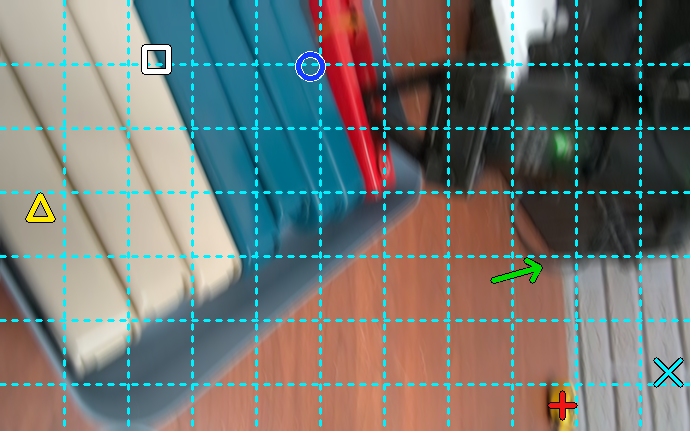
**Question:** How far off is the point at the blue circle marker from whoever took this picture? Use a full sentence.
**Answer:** Seen from the camera, the point at the blue circle marker lies at a depth of 24.7 centimeters.

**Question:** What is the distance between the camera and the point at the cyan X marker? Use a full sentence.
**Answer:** The range from the camera to the point at the cyan X marker is 66.7 centimeters.

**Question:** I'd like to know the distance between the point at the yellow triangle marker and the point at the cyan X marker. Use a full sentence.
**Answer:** The segment joining the point at the yellow triangle marker and the point at the cyan X marker has a length of 86.6 centimeters.

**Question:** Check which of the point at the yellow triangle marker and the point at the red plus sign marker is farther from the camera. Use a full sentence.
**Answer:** Comparing how far the point at the yellow triangle marker and the point at the red plus sign marker are from the camera, the farther is the point at the red plus sign marker.

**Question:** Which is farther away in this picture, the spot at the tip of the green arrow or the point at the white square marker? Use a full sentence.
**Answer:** For the spot at the tip of the green arrow versus the point at the white square marker, the deeper object is the spot at the tip of the green arrow.

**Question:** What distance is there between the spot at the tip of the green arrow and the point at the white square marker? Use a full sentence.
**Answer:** The distance separating the spot at the tip of the green arrow and the point at the white square marker is roughly 64.3 centimeters.

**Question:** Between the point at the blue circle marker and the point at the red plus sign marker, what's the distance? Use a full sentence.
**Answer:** The point at the red plus sign marker lies at a distance from the point at the blue circle marker of about 59.7 centimeters.

